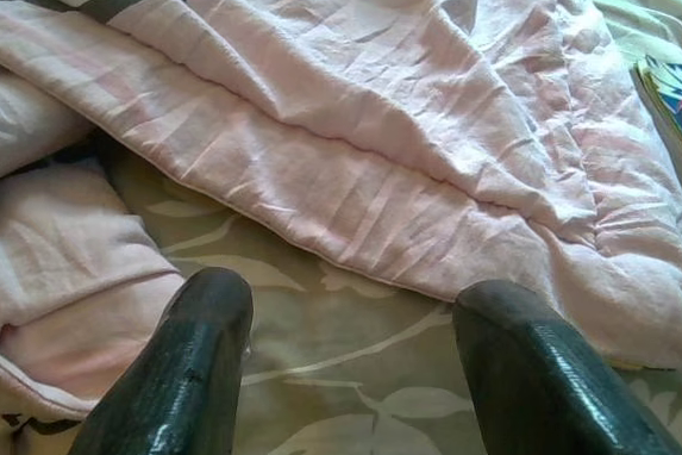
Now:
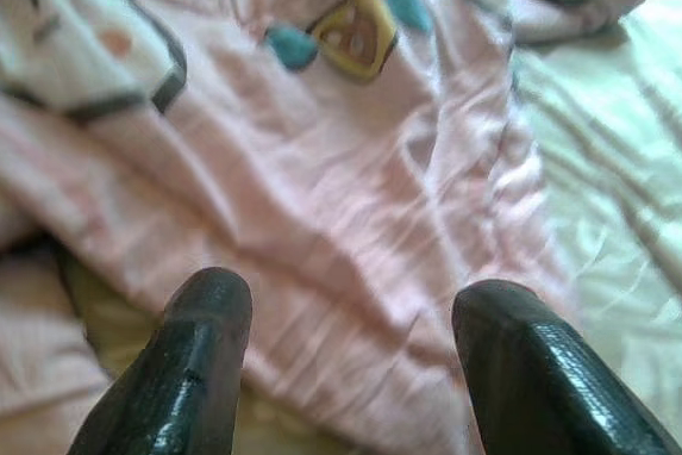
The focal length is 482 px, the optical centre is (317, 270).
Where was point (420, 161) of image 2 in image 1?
[463, 24]
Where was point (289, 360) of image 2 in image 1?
[353, 226]
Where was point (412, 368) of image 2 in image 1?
[485, 216]
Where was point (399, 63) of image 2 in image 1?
out of view
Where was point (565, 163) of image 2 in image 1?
[622, 13]
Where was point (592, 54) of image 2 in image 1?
out of view
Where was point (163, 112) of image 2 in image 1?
[185, 0]
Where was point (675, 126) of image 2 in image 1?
out of view
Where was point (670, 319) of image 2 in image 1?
out of view
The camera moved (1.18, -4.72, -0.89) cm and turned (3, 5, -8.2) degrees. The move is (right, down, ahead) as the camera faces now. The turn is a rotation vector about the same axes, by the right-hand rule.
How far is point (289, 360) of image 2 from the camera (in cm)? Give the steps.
Match in image 1: (353, 226)
Lens distortion: small
With the camera's turn undone = (353, 226) rotated by (-3, -5, 8.2) degrees = (315, 254)
Disparity in y = 254 - 360 = -106 px
Pixels from centre = 254 - 270 = -16 px
Depth = (focal length × move down - pixels from centre × move ahead) / disparity = (482 × (-4.72) - (-16) × (-0.89)) / (-106) = (-2275.04 - 14.24) / (-106) = -2289.28 / (-106) = 21.6 cm
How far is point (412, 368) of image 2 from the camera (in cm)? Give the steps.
Match in image 1: (485, 216)
Lens distortion: small
With the camera's turn undone = (485, 216) rotated by (-3, -5, 8.2) degrees = (443, 263)
Disparity in y = 263 - 368 = -105 px
Pixels from centre = 263 - 270 = -7 px
Depth = (focal length × move down - pixels from centre × move ahead) / disparity = (482 × (-4.72) - (-7) × (-0.89)) / (-105) = (-2275.04 - 6.23) / (-105) = -2281.27 / (-105) = 21.7 cm
